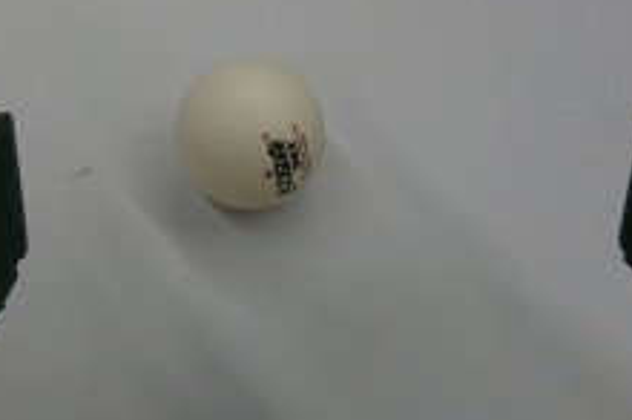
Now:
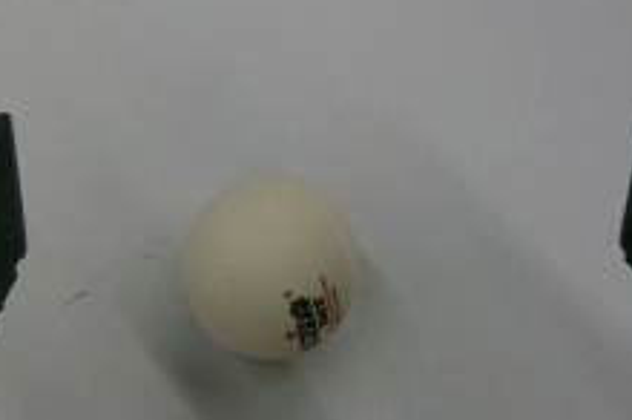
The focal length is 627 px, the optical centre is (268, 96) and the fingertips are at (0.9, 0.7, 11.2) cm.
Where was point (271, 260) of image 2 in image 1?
[250, 117]
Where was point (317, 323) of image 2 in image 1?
[291, 165]
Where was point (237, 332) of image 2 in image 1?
[220, 180]
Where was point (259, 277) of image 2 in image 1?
[240, 131]
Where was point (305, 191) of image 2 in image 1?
[278, 70]
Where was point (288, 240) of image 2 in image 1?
[265, 100]
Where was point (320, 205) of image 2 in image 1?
[294, 82]
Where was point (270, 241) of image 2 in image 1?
[250, 102]
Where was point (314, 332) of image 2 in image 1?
[288, 173]
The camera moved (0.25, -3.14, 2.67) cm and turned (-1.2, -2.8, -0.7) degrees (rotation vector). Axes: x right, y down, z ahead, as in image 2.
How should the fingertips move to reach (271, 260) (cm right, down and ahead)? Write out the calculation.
In image 1: (250, 117)
Lens distortion: small
Without the rotation = (250, 117) rotated by (1.2, 2.8, 0.7) degrees = (280, 104)
Disparity in y = 104 - 260 = -156 px
Pixels from centre = 104 - 96 = 8 px
Depth = (focal length * move down - pixels from centre * move ahead) / disparity = (627 * (-3.14) - 8 * 2.67) / (-156) = (-1968.78 - 21.36) / (-156) = -1990.14 / (-156) = 12.8 cm
Right of the camera = (x - centre x) * depth / focal length = (271 - 268) * 12.8 / 627 = 0.1 cm
Down from the camera = (y - centre y) * depth / focal length = (260 - 96) * 12.8 / 627 = 3.3 cm
Offset = (right, down, depth) - fingertips = (0.1, 3.3, 12.8) - (0.9, 0.7, 11.2) = (-0.8, 2.6, 1.6) cm
If I closed now, would that point be between the fingertips? no
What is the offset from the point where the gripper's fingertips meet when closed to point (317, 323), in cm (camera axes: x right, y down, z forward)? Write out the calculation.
In image 1: (291, 165)
Lens distortion: small
Without the rotation = (291, 165) rotated by (1.2, 2.8, 0.7) degrees = (321, 152)
Disparity in y = 152 - 323 = -171 px
Pixels from centre = 152 - 96 = 56 px
Depth = (focal length * move down - pixels from centre * move ahead) / disparity = (627 * (-3.14) - 56 * 2.67) / (-171) = (-1968.78 - 149.52) / (-171) = -2118.3 / (-171) = 12.4 cm
Right of the camera = (x - centre x) * depth / focal length = (317 - 268) * 12.4 / 627 = 1.0 cm
Down from the camera = (y - centre y) * depth / focal length = (323 - 96) * 12.4 / 627 = 4.5 cm
Offset = (right, down, depth) - fingertips = (1.0, 4.5, 12.4) - (0.9, 0.7, 11.2) = (0.1, 3.8, 1.2) cm
If I closed now, would that point be between the fingertips? no
